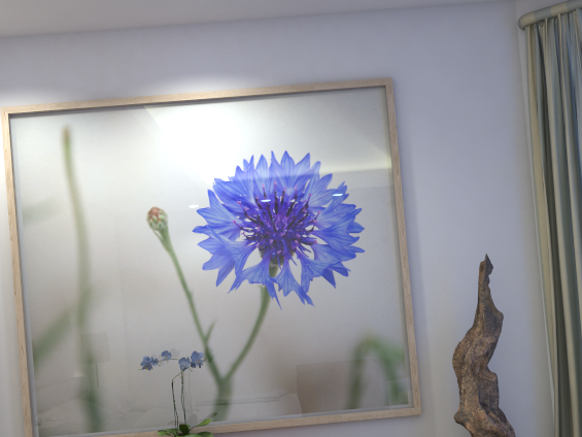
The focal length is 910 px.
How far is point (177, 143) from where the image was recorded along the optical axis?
4.00m

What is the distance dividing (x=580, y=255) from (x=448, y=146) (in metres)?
0.74

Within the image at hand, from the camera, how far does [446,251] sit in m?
3.94

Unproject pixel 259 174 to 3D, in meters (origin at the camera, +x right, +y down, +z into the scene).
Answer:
(-0.14, -0.19, 3.98)

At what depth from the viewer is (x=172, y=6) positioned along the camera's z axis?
3824mm

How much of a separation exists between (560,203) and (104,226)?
194 centimetres

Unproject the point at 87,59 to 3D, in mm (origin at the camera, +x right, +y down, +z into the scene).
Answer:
(-876, -682, 4054)

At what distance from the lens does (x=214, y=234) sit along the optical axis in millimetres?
3955

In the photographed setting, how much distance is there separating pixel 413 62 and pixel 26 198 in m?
1.77

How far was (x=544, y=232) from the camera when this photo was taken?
3.86 metres

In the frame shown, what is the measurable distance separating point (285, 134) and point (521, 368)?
144 centimetres

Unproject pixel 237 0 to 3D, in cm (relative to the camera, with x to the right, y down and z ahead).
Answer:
(-21, -88, 380)

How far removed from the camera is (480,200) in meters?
3.96

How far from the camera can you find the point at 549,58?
384 cm

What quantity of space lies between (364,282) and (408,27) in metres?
1.14

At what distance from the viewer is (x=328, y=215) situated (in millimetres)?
3952

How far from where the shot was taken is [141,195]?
13.1 feet

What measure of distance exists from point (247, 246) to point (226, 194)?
245mm
